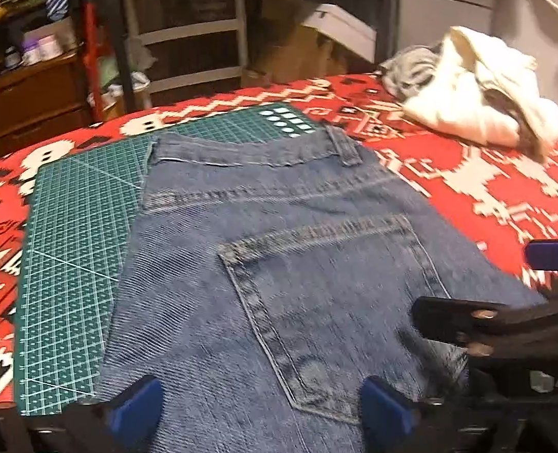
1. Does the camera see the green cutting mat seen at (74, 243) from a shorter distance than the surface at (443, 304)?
no
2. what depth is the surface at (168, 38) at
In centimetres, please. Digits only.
134.1
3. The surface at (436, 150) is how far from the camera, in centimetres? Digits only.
36.4
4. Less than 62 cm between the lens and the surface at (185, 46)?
no
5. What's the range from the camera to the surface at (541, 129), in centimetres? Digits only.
33.9
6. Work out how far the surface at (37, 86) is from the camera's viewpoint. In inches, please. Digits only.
42.2
